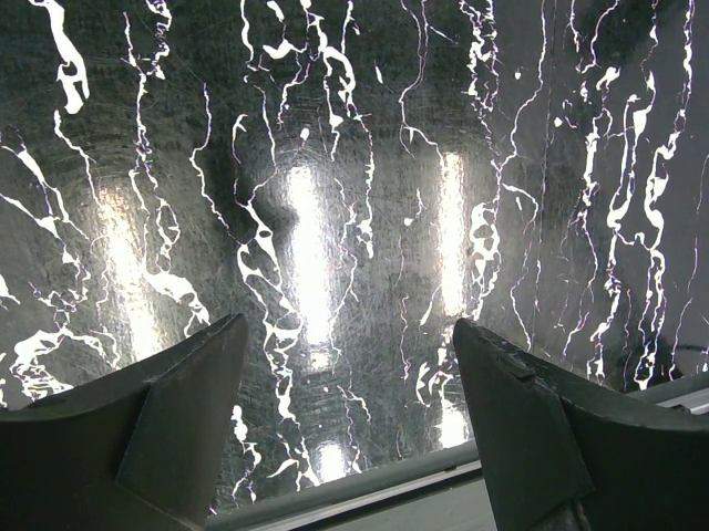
| depth to point column 618, row 342 | 40cm |
| depth reading for point column 666, row 385 | 43cm |
| point column 223, row 488 distance from lens | 31cm |
